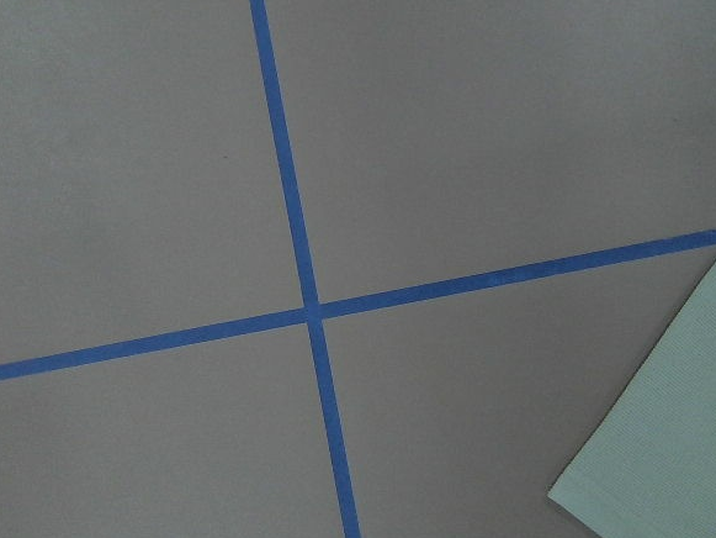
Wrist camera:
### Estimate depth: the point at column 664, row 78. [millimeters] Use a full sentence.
From the lens, the point at column 664, row 78 is about 374 millimetres away.

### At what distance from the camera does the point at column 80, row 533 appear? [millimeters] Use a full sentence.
Measured from the camera, the point at column 80, row 533 is 373 millimetres away.

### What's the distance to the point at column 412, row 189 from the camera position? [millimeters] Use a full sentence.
The image puts the point at column 412, row 189 at a depth of 378 millimetres.

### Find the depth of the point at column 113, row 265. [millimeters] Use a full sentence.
In this image, the depth of the point at column 113, row 265 is roughly 384 millimetres.

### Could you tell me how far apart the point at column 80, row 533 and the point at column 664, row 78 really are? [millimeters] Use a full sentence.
Between the point at column 80, row 533 and the point at column 664, row 78, the distance is 484 millimetres.

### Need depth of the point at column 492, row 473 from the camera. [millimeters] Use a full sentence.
The camera depth at the point at column 492, row 473 is 363 millimetres.

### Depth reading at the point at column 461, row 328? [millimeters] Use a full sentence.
The point at column 461, row 328 is at a depth of 370 millimetres.

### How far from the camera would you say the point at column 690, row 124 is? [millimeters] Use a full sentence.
The depth of the point at column 690, row 124 is 371 millimetres.

